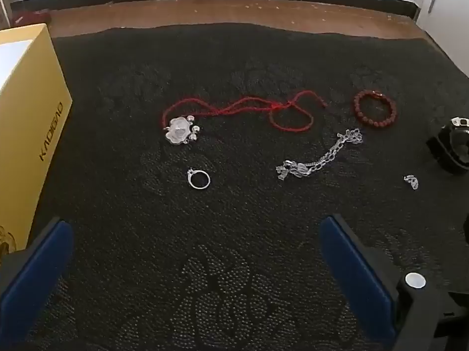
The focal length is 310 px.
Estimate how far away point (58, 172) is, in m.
0.276
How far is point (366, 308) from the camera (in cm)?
6.7
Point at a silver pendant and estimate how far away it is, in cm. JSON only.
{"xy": [181, 131], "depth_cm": 30.1}
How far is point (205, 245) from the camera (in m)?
0.229
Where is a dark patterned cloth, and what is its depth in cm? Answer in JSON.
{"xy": [201, 317], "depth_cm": 19.2}
